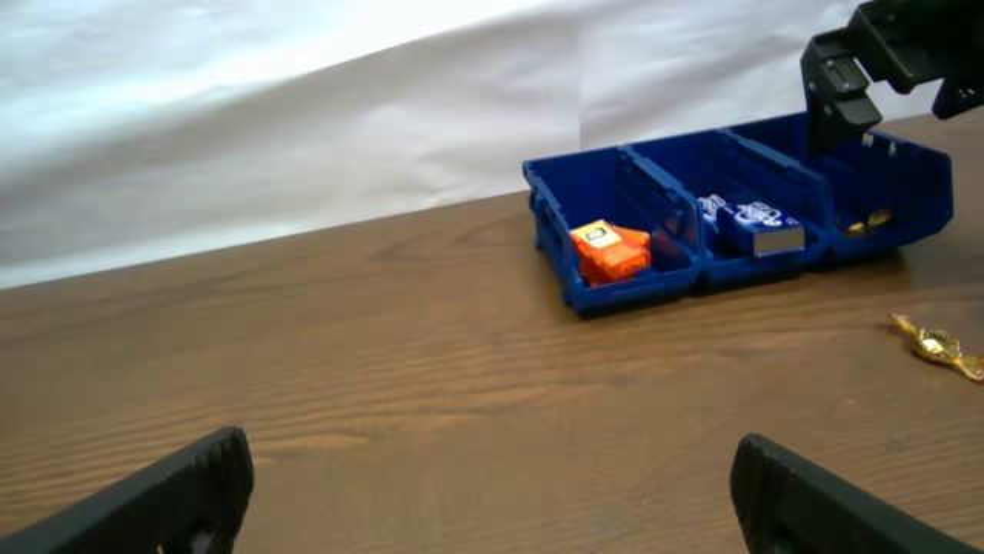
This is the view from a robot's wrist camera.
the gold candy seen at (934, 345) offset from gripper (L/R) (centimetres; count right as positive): 27.3
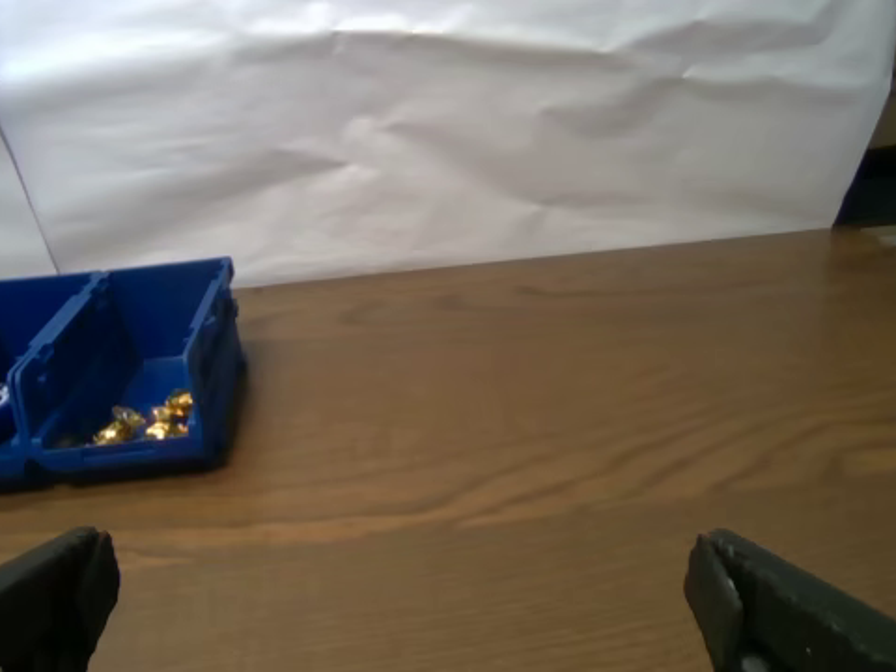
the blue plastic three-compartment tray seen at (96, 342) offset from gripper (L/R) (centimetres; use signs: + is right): -22.4
